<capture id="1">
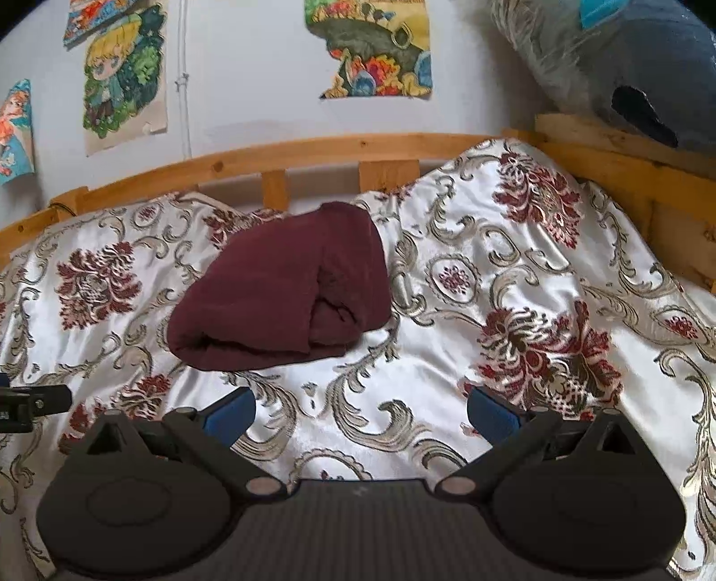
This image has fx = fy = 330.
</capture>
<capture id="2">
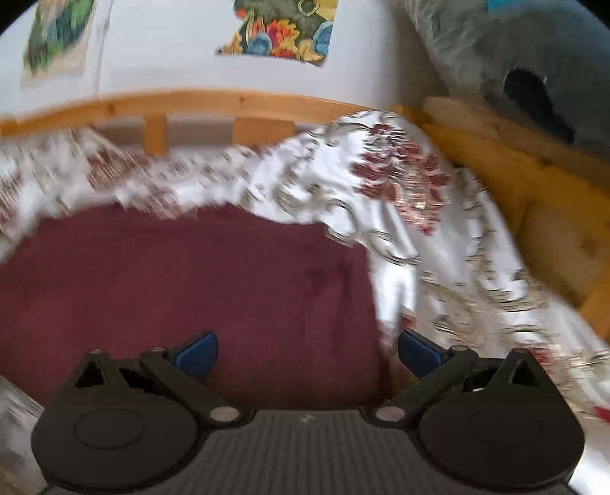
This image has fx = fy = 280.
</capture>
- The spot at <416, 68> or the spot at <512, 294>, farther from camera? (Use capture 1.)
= spot at <416, 68>
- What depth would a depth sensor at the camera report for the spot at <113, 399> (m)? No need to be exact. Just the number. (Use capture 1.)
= 0.26
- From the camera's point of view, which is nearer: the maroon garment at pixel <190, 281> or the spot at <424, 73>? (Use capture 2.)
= maroon garment at pixel <190, 281>
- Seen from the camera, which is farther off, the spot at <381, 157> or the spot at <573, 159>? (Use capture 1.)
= spot at <381, 157>
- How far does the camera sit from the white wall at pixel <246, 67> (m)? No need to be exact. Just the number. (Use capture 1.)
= 0.53
